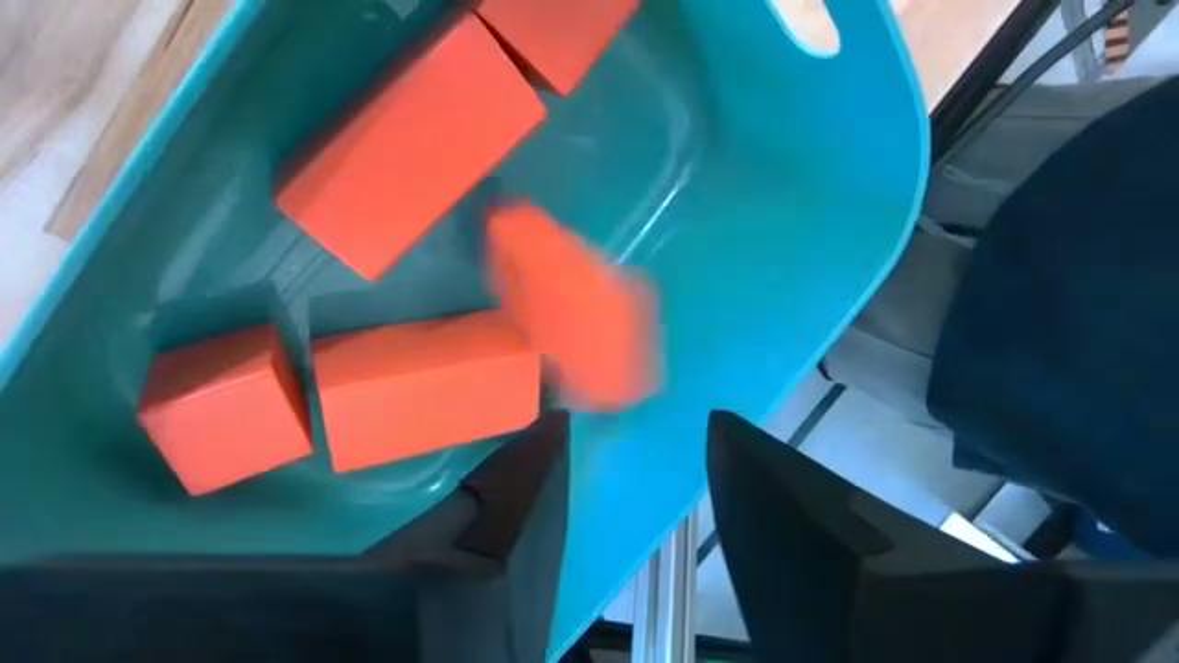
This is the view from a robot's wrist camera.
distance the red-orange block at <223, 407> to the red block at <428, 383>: 2.0 in
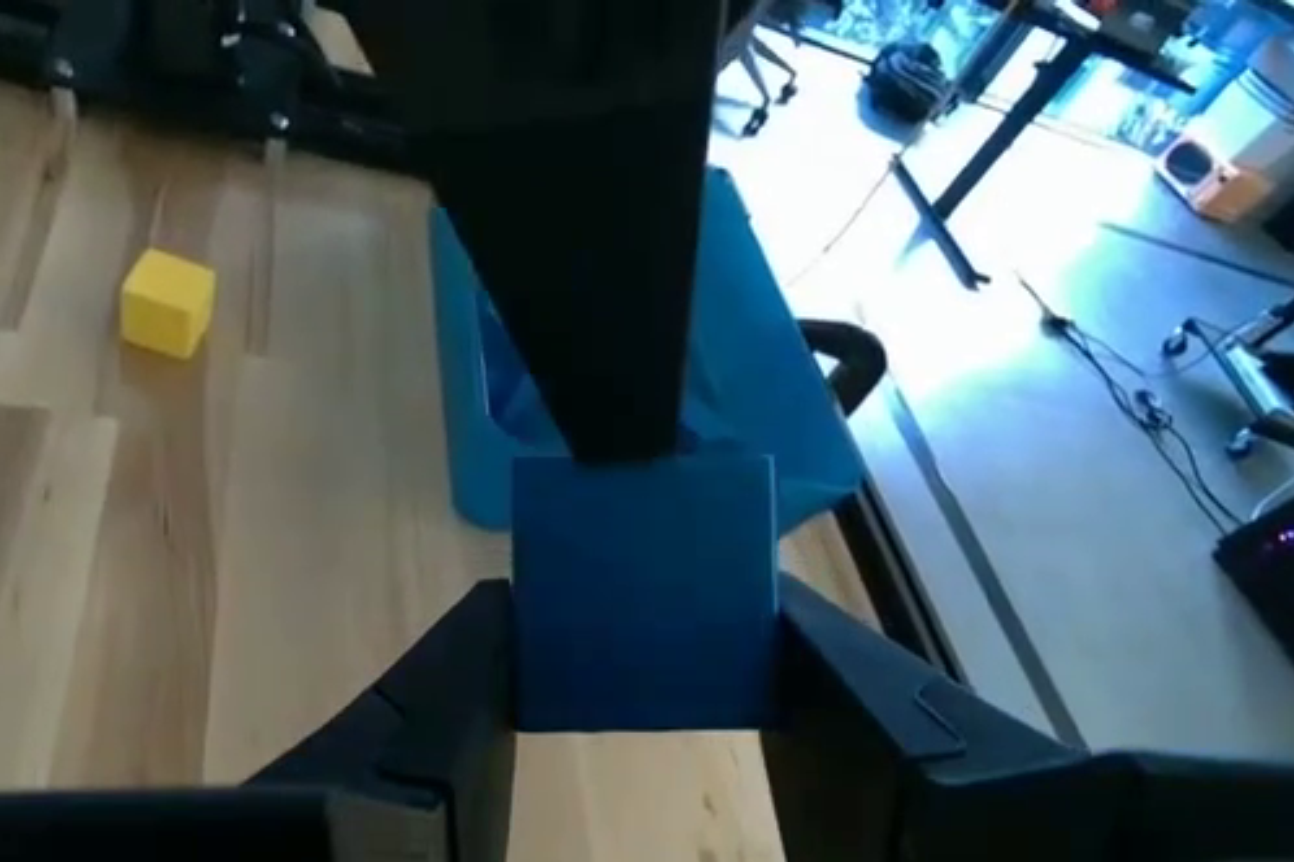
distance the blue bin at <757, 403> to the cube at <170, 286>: 11.7 in
